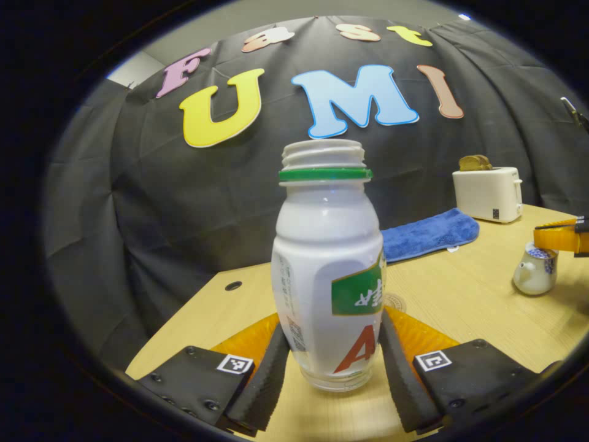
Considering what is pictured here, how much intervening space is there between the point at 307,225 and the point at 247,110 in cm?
64.9

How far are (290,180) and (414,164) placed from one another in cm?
60.5

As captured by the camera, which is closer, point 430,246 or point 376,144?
point 430,246

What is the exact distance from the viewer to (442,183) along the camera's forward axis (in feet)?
1.67

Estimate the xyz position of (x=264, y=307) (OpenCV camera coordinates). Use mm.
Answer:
(-71, 207, 381)

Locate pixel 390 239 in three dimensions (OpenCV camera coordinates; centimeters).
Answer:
(24.3, 5.3, 45.5)

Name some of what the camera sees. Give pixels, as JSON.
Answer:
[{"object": "white water bottle", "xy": [327, 258]}, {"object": "lid", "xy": [543, 252]}]

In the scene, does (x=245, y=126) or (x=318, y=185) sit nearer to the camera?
(x=318, y=185)

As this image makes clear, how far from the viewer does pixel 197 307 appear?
0.44 metres

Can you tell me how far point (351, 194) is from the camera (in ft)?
0.26

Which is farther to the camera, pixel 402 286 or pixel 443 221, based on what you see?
pixel 443 221

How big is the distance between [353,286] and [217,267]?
69.9 cm

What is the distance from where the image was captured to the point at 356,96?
0.49 meters

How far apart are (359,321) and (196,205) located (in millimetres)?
684

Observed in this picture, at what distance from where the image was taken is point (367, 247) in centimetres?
7.5

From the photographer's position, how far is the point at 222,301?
455 mm

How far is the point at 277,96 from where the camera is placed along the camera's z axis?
527 mm

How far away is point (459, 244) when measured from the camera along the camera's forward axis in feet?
1.09
